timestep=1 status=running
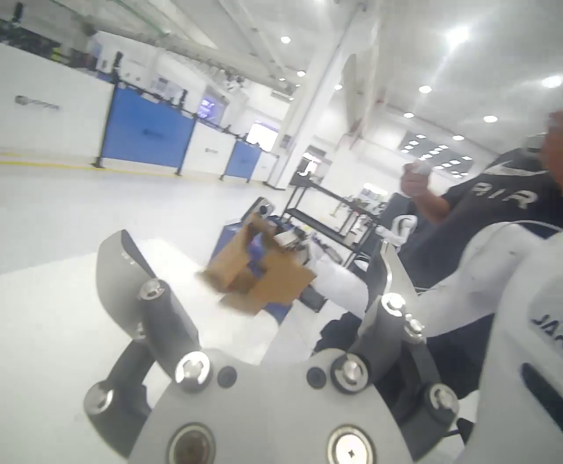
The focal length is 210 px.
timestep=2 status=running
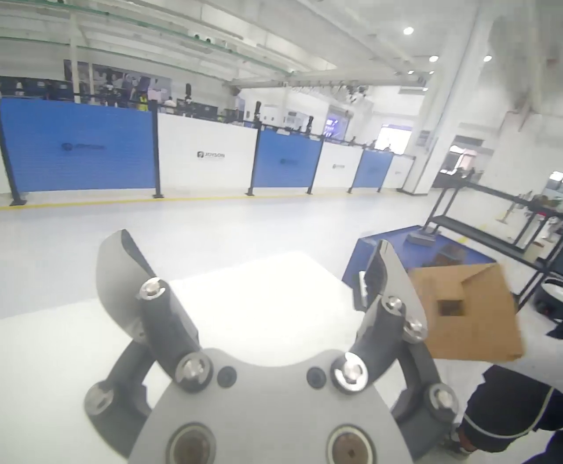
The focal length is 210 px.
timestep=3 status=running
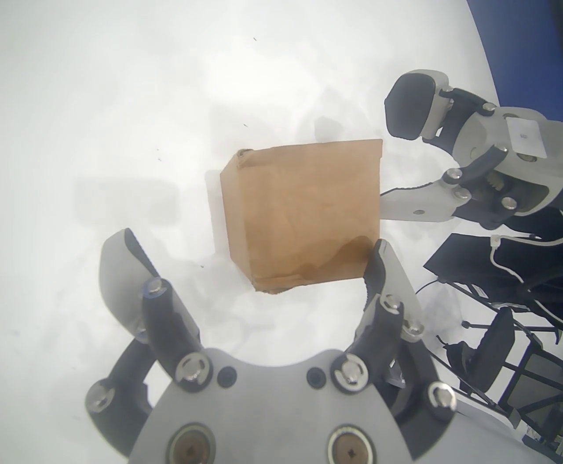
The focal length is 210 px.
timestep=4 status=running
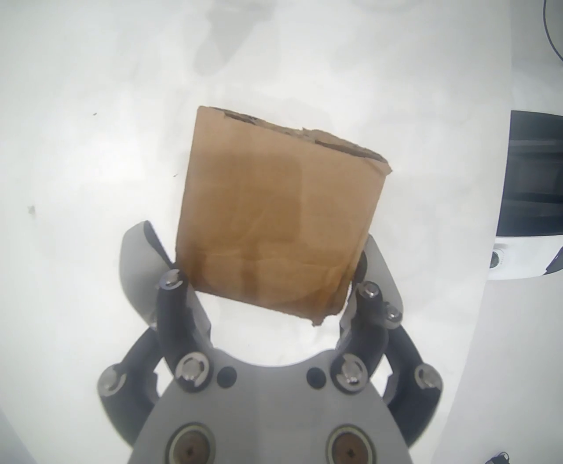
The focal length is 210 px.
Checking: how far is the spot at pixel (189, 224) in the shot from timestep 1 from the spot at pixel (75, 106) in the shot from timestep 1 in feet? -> It comes to 6.4 ft.
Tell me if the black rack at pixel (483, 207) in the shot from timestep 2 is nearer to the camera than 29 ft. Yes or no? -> yes
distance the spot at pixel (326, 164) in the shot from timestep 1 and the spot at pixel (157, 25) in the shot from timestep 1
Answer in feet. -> Around 20.3 ft.
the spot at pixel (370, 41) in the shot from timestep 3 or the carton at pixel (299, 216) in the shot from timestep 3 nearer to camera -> The carton at pixel (299, 216) in the shot from timestep 3 is closest.
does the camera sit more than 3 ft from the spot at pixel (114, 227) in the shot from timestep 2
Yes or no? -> yes
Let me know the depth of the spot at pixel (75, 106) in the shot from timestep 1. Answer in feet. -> Close to 7.6 ft.
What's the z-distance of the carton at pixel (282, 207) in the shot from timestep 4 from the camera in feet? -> 0.3 ft from the camera.
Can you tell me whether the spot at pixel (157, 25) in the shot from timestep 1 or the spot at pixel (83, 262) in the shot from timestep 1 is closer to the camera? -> The spot at pixel (83, 262) in the shot from timestep 1, by the look of it.
